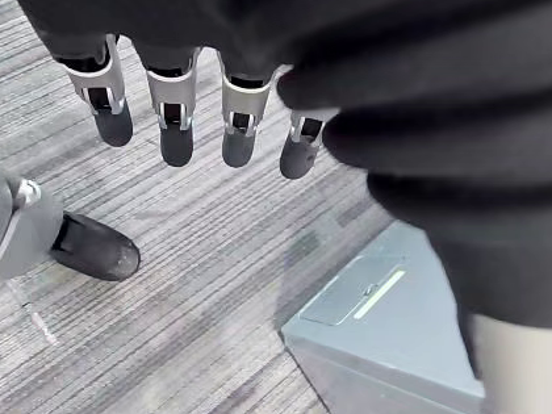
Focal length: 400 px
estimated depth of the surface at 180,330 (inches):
21.2
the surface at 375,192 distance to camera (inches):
2.9
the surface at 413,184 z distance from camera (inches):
2.6
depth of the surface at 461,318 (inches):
3.6
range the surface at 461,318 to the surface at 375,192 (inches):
1.6
